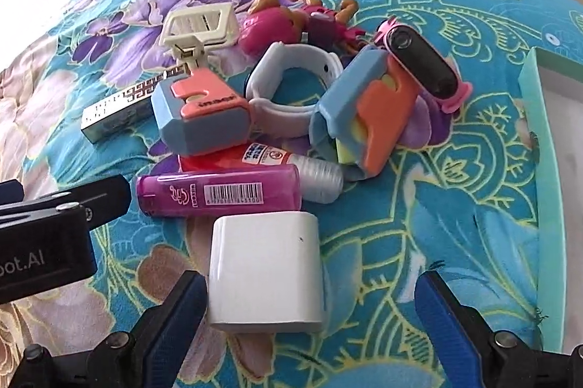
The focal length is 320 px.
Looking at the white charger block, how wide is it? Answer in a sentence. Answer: The physical width of the white charger block comes out to 4.1 cm.
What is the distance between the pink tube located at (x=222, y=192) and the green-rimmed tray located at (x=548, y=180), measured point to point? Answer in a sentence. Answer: Measured in 3D, the distance from the pink tube to the green-rimmed tray is 14.4 cm.
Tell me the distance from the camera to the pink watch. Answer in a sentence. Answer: Seen from the camera, the pink watch lies at a depth of 13.9 cm.
